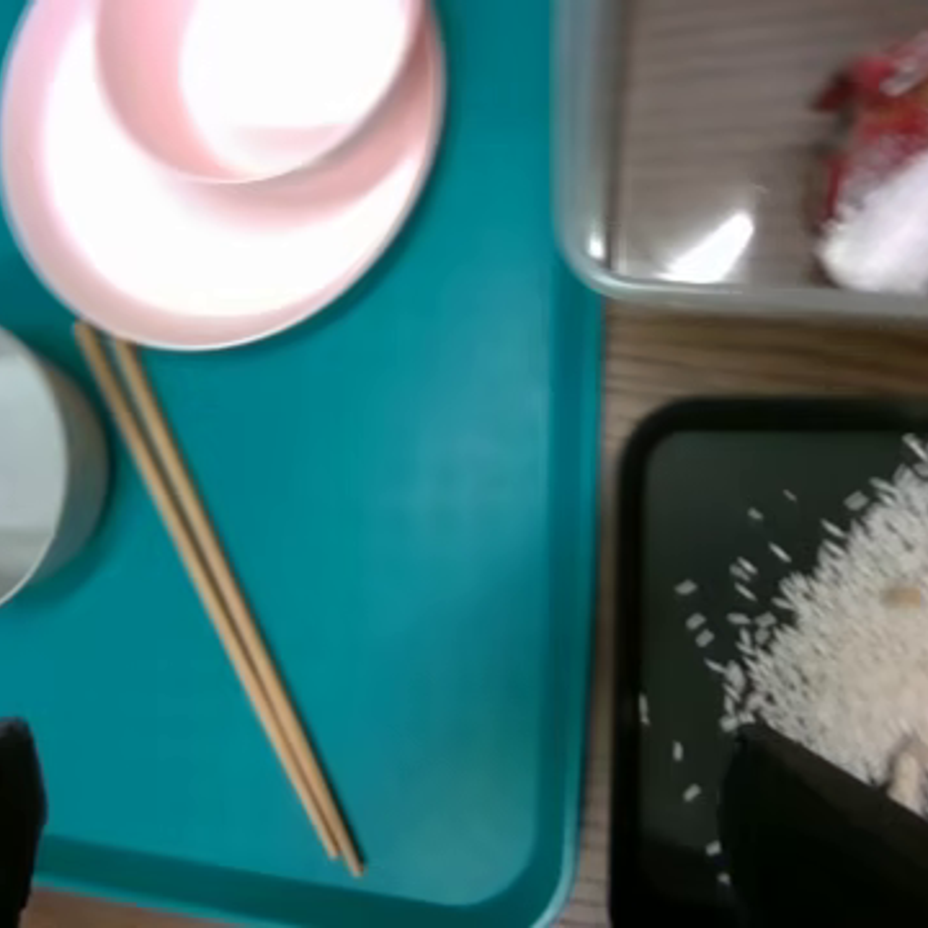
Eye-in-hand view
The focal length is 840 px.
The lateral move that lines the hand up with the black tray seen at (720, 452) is 4.7 inches right.
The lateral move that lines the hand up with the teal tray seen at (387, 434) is 0.1 inches right.
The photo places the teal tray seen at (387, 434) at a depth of 12.7 inches.
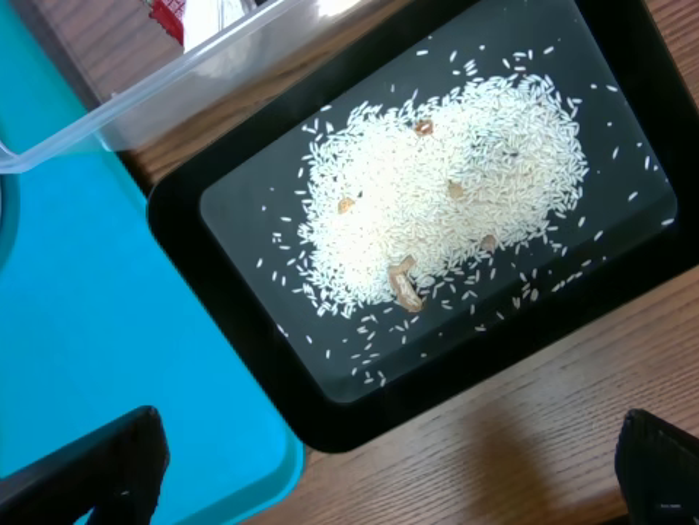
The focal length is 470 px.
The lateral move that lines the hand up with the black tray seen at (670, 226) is 6.5 inches right.
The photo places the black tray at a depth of 11.0 inches.
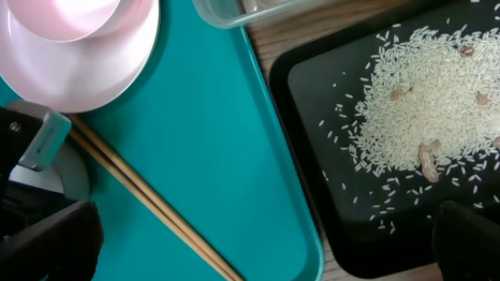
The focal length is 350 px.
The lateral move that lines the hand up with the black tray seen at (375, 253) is 3.6 inches right.
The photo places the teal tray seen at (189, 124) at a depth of 12.8 inches.
